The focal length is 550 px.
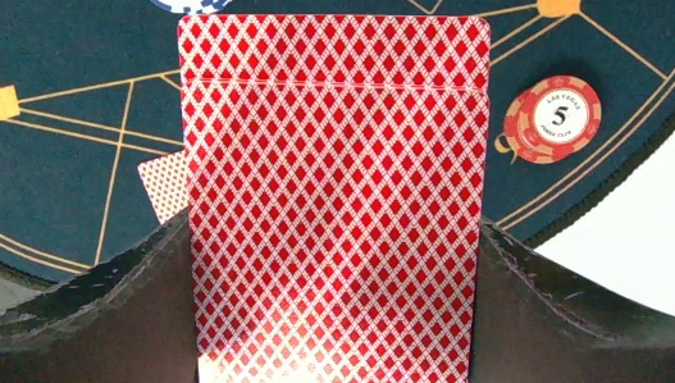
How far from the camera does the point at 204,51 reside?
110mm

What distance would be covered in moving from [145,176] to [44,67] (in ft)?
0.247

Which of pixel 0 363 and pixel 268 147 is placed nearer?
pixel 0 363

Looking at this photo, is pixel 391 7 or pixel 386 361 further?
pixel 391 7

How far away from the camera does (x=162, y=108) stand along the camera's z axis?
28.3 centimetres

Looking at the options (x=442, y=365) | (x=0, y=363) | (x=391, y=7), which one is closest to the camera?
(x=0, y=363)

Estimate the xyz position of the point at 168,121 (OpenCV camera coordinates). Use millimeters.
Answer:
(-88, -37, 285)

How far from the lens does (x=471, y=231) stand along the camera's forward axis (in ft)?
0.377

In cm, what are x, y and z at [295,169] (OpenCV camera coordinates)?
(-0.9, -0.5, 11.4)

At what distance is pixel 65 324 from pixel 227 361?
0.060 m

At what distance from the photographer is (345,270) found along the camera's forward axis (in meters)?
0.119

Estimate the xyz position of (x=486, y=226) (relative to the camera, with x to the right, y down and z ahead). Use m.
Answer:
(0.032, 0.007, 0.122)

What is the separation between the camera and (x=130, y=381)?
0.088m

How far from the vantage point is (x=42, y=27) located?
10.61 inches

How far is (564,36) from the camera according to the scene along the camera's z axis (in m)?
0.269

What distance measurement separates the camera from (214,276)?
123 millimetres

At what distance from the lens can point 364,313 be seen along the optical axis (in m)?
0.121

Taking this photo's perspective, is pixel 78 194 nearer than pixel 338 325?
No

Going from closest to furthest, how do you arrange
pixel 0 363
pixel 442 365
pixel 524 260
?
pixel 0 363
pixel 524 260
pixel 442 365

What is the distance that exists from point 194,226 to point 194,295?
0.051 ft

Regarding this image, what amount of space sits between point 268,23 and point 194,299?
63mm

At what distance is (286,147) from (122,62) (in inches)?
7.80

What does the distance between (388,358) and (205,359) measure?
42 millimetres
